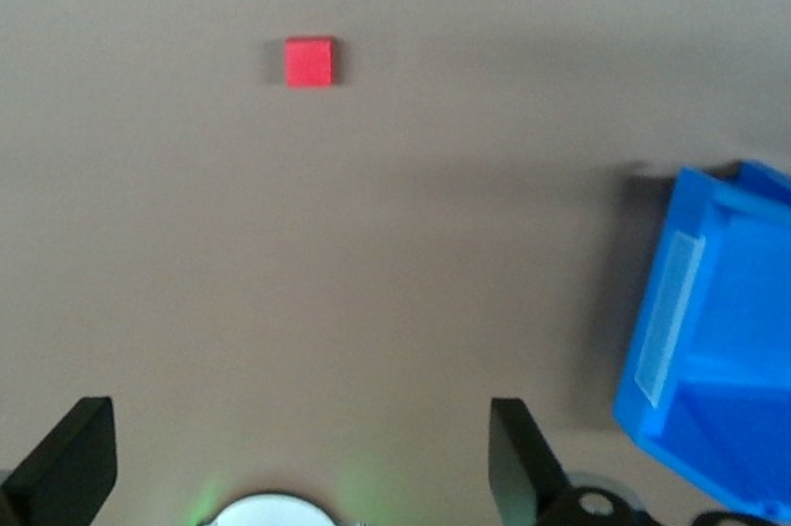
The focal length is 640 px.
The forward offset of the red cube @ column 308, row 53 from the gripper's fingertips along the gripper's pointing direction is 0.334 metres.
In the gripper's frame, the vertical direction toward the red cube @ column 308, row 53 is up.
